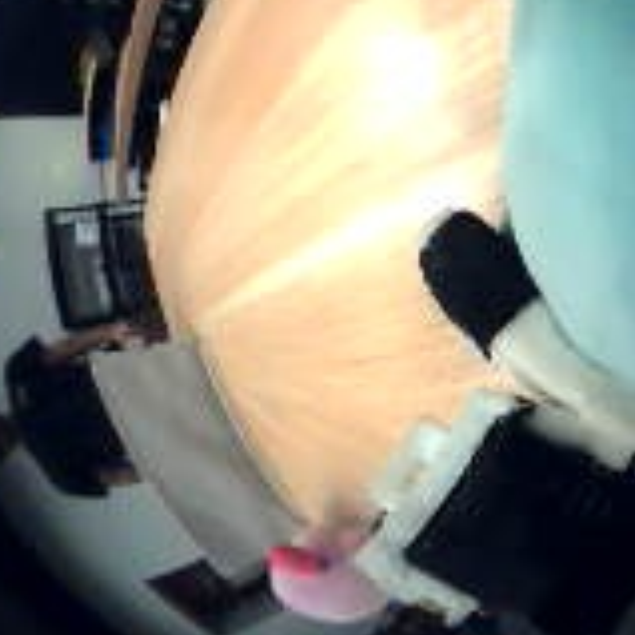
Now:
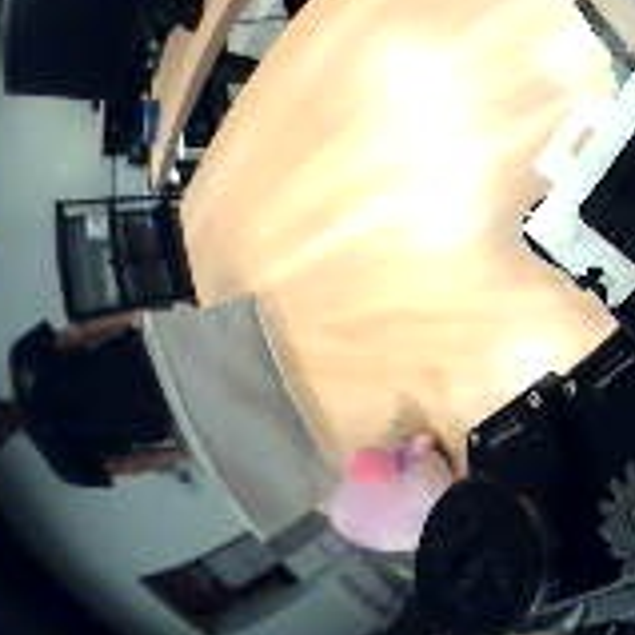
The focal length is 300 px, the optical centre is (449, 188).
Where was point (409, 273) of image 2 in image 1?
[309, 371]
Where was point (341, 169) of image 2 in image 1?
[233, 221]
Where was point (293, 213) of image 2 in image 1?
[208, 261]
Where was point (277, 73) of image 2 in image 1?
[198, 91]
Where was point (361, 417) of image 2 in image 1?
[299, 483]
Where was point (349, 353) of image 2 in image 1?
[277, 424]
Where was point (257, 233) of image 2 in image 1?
[189, 272]
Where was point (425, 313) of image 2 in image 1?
[333, 419]
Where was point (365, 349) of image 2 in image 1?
[289, 427]
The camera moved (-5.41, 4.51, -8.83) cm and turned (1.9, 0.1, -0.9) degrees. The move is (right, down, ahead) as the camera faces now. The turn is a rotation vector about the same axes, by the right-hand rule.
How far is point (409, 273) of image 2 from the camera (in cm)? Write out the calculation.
Same point in image 1: (309, 371)
Lens distortion: too large to triangulate
Estimated depth ~ 23.8 cm
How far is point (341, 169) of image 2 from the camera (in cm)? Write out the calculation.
Same point in image 1: (233, 221)
Lens distortion: too large to triangulate
Estimated depth ~ 27.4 cm
